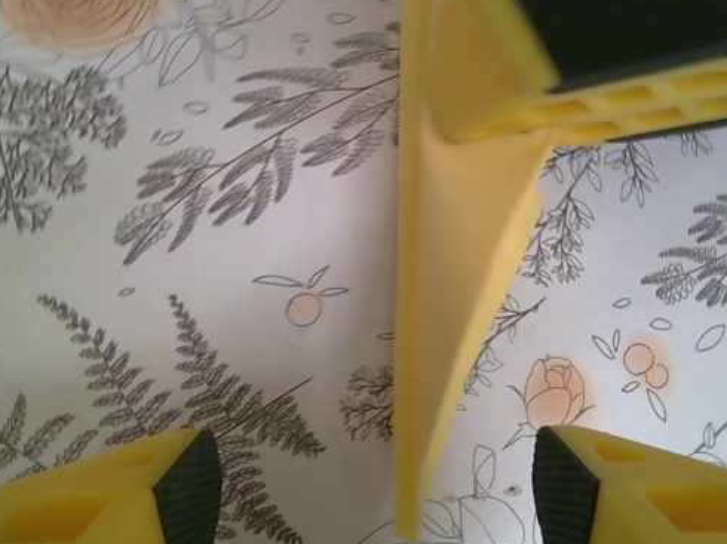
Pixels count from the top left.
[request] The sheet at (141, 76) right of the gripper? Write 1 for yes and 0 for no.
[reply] 0
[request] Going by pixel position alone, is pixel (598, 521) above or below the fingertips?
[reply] below
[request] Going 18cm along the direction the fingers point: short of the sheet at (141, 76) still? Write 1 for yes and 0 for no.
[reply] 0
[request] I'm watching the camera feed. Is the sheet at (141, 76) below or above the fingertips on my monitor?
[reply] above
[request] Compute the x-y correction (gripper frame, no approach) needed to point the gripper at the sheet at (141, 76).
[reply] left by 5.9cm; up by 4.6cm
